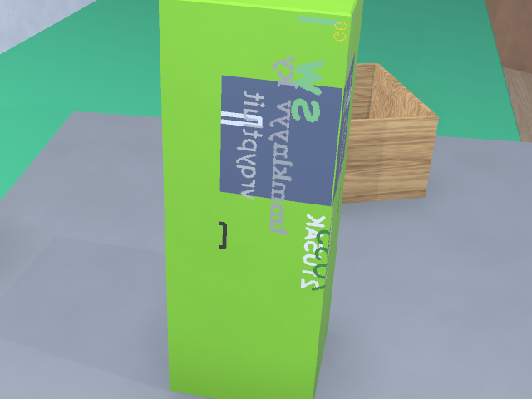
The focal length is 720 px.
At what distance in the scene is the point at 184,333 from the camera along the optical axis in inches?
13.56

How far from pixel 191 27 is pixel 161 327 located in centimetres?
19.6

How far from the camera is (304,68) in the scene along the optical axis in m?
0.271

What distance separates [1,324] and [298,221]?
20.1 cm

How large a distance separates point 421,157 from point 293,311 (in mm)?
253

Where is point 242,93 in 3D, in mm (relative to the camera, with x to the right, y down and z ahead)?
(-9, -41, 281)

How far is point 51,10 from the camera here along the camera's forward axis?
1282mm

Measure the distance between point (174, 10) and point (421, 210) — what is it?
0.320 metres

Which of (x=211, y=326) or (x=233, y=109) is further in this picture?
(x=211, y=326)

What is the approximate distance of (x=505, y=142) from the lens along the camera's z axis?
66.0 cm

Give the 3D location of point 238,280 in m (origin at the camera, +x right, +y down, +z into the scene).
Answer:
(-0.012, 0.036, 0.323)

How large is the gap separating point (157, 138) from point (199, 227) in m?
0.334

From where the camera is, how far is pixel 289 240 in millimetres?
308

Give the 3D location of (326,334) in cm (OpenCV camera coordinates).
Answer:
(3.4, 7.6, 40.3)

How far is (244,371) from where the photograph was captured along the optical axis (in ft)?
1.143

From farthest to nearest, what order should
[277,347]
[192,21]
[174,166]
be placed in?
[277,347] → [174,166] → [192,21]

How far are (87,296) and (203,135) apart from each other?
181 millimetres

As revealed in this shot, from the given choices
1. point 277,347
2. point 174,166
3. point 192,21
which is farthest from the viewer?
point 277,347

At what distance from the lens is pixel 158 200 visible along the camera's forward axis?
1.760 ft

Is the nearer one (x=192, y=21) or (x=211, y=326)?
(x=192, y=21)

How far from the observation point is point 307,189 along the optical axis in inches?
11.61

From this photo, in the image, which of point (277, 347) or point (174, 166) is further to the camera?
point (277, 347)

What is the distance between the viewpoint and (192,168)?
11.84 inches
